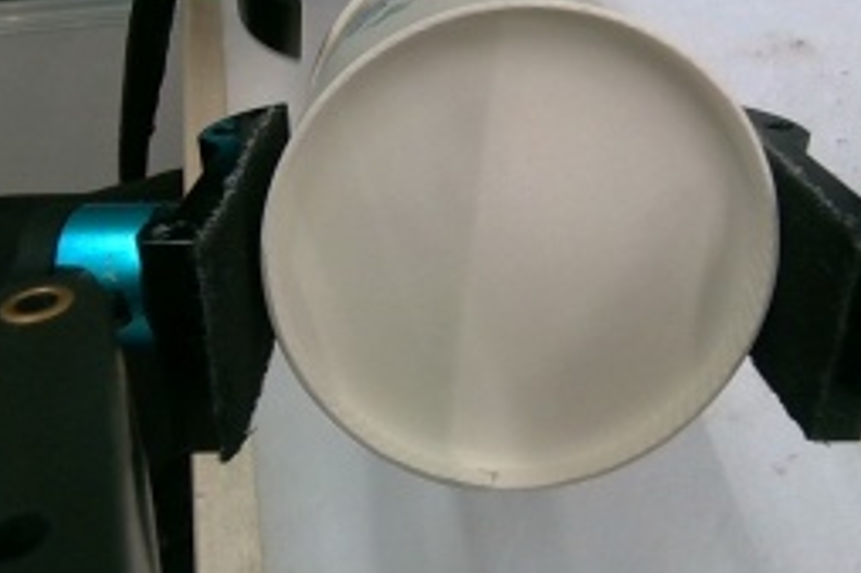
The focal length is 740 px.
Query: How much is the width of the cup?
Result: approx. 58 millimetres
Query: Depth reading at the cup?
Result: approx. 83 millimetres
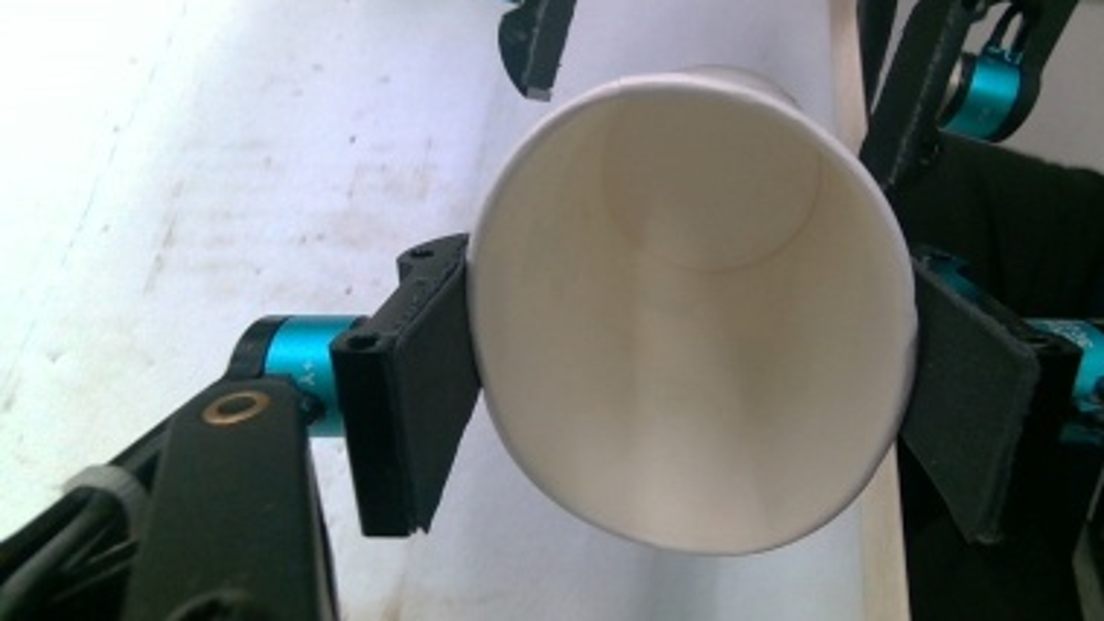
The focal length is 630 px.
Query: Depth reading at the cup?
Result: approx. 148 millimetres
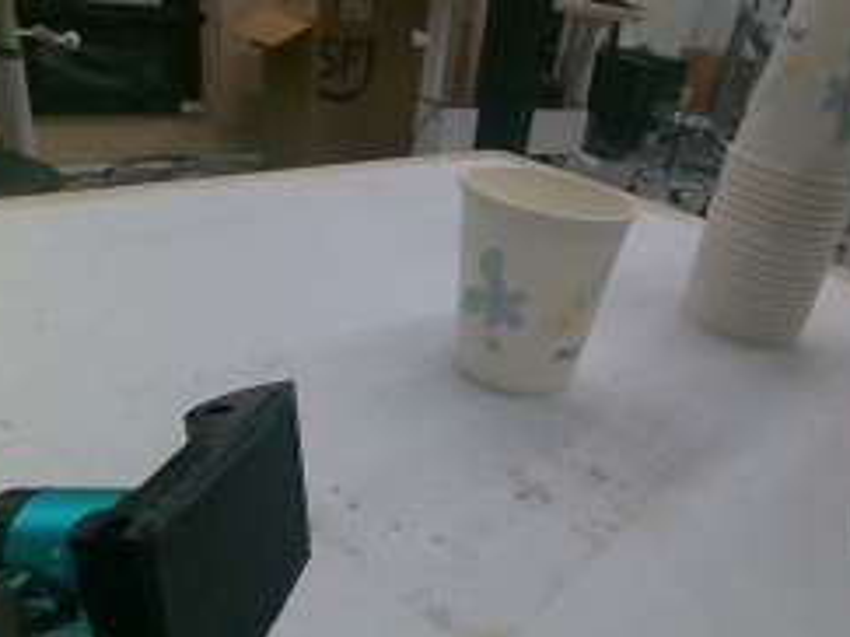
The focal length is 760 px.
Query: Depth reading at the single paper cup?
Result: approx. 290 millimetres
